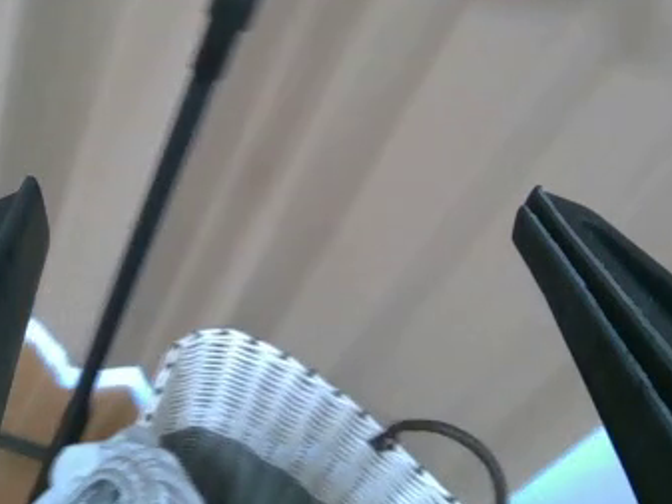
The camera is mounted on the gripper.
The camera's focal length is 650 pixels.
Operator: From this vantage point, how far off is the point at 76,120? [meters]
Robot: 0.782 m
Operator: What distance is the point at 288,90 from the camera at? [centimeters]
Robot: 78.3 cm
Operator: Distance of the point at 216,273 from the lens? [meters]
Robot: 0.974 m
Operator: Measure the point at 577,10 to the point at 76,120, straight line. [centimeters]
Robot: 60.1 cm
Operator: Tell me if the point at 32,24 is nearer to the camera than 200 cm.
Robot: yes
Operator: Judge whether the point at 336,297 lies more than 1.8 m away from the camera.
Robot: no
